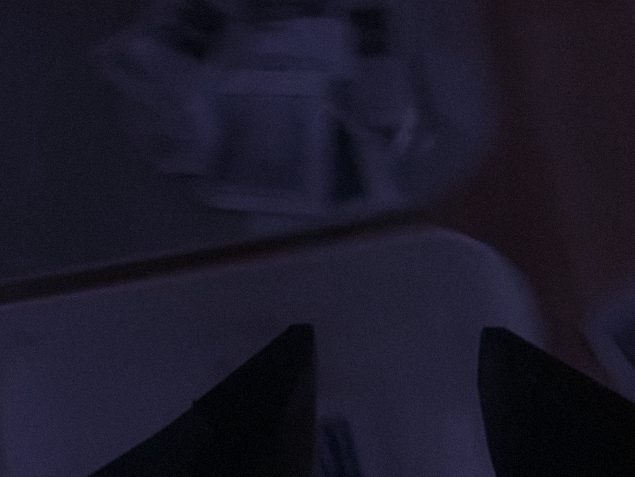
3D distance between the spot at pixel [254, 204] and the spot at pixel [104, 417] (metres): 0.093
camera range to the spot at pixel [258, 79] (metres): 0.228
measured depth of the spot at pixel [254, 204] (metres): 0.230
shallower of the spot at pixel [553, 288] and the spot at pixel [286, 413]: spot at pixel [286, 413]
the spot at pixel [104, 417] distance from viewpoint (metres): 0.228
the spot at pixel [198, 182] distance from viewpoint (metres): 0.235
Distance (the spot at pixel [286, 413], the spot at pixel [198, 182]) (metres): 0.171
